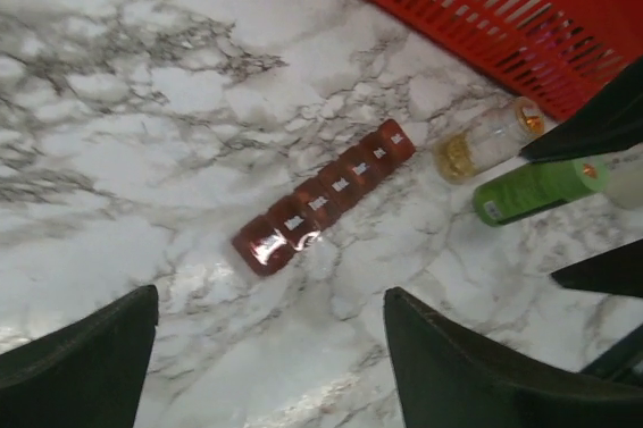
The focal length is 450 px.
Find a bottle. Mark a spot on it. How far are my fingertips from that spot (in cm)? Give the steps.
Where the fingertips would meet: at (269, 297), depth ≈ 14.9 cm
Bottle: at (493, 139), depth ≈ 39.6 cm
Ahead = object depth − fingertip depth = 39.6 − 14.9 = 24.7 cm
Right of the fingertips ≈ 19.0 cm
Down from the fingertips ≈ -11.0 cm
Straight-line distance = √(ahead² + right² + down²) = √(24.7² + 19.0² + (-11.0)²) = 33.0 cm
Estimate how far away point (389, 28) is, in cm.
47.8
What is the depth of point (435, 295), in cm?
40.4
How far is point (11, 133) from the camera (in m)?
0.282
